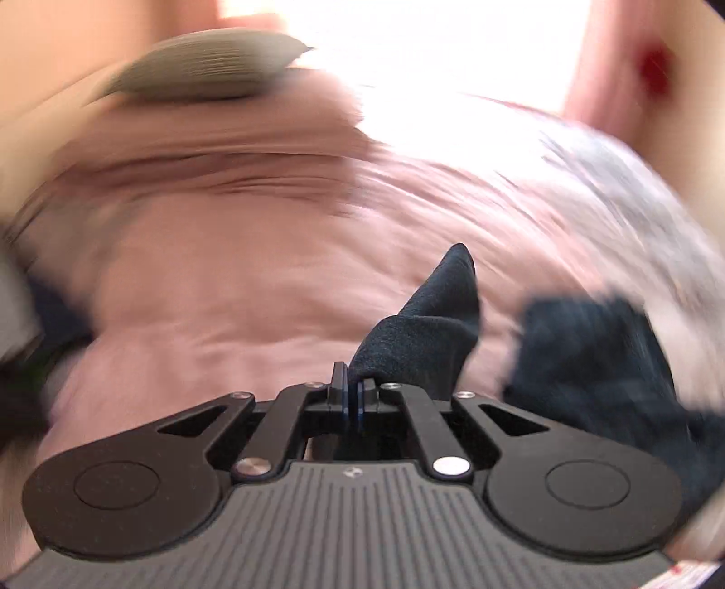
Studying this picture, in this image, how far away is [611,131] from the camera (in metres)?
1.382

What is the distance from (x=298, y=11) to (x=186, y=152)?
1179 millimetres

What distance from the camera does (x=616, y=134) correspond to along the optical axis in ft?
4.562

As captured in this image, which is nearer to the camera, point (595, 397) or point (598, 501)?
point (598, 501)

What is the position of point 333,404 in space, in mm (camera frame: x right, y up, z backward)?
(-8, -37, -99)

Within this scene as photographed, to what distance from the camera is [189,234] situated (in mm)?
454

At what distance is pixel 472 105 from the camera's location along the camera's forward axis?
972mm

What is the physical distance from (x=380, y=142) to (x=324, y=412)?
70.7 cm

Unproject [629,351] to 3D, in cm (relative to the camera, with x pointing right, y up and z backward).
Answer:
(35.5, -8.6, -32.5)

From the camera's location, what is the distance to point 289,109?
50.6cm

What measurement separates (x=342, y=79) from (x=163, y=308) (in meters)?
0.504

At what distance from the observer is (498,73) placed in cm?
144.1

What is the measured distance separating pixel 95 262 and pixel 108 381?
8.58 inches

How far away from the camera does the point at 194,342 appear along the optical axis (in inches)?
13.45

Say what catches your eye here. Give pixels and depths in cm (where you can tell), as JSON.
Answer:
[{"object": "dark pants", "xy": [426, 335]}, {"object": "bed", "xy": [190, 290], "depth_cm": 38.9}, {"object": "grey cushion", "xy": [204, 68], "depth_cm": 45.7}]

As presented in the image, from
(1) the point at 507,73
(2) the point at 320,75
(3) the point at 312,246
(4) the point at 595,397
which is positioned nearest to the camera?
(4) the point at 595,397

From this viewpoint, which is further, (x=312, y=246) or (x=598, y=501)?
(x=312, y=246)

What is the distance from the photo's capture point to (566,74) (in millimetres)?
1366
